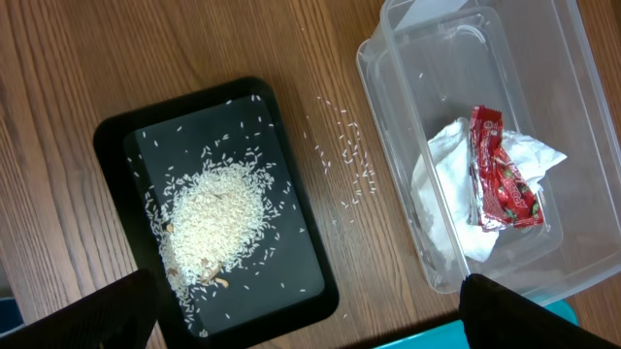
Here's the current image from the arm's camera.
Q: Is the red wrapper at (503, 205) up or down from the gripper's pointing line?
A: down
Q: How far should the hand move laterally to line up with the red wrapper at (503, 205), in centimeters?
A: 20.5 centimeters to the right
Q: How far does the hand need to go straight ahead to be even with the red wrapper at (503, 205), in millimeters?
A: 217 millimeters
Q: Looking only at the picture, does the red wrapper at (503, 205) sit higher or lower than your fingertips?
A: higher
